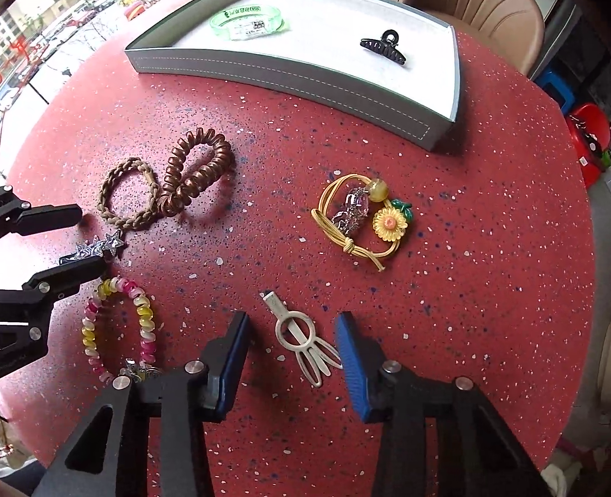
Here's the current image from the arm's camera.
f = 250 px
the surface at 96,151 depth ... 14.7 centimetres.
the surface at 297,436 → the surface at 251,84 length ... 23.9 centimetres.
range to the surface at 251,84 ... 16.2 centimetres.
the surface at 297,436 depth (from camera) ... 11.2 centimetres.
distance from camera to the surface at 313,50 ... 17.4 centimetres.
camera distance the surface at 347,201 minus the surface at 428,407 ... 6.6 centimetres.
